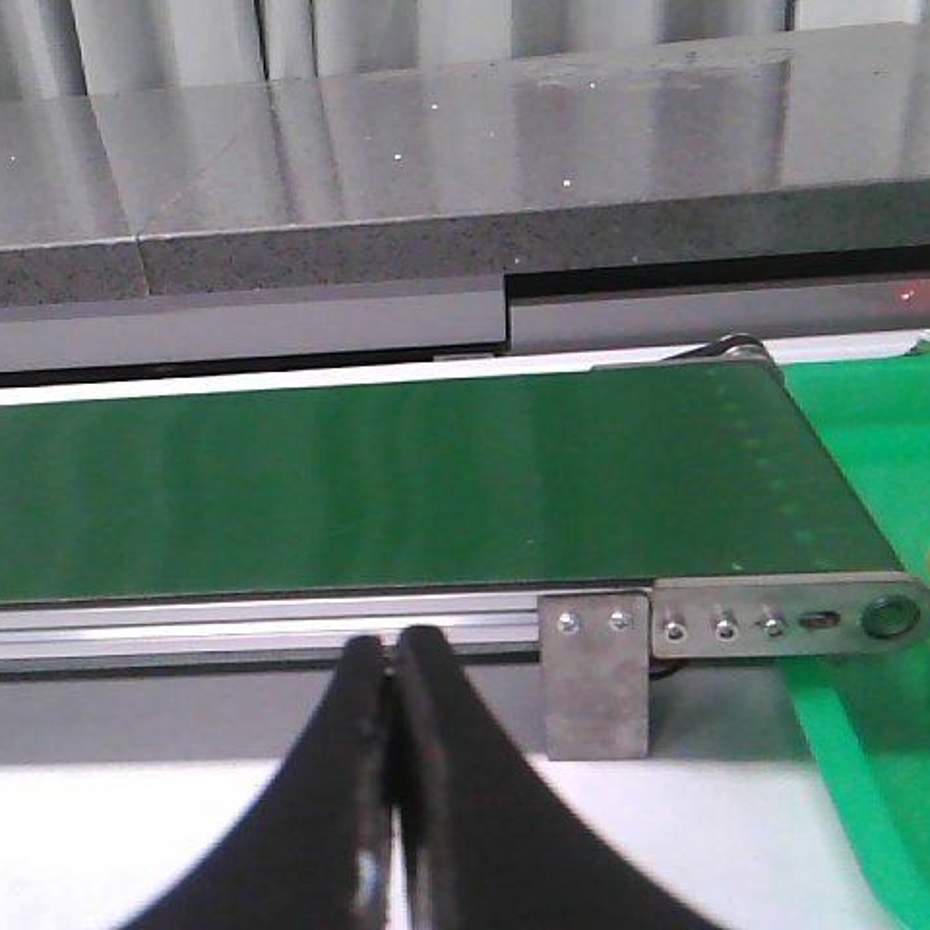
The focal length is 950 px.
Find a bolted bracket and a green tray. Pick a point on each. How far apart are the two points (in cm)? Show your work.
Bolted bracket: pixel (591, 634), depth ≈ 29.8 cm
Green tray: pixel (915, 427), depth ≈ 48.0 cm
Offset across the image ≈ 21.1 cm
Depth offset = 48.0 - 29.8 = 18.2 cm
Straight-line distance = sqrt(offset across the image^2 + depth offset^2) = sqrt(21.1^2 + 18.2^2) = 27.9 cm
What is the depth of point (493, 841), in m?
0.070
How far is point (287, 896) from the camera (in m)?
0.064
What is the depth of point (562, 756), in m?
0.326
